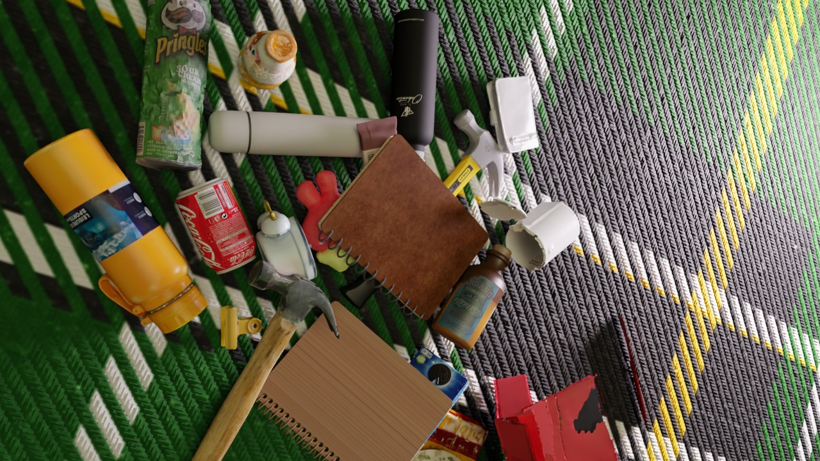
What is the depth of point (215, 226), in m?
0.67
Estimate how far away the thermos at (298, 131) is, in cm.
74.7
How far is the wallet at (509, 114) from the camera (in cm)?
90.1
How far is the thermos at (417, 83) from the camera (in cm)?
80.8
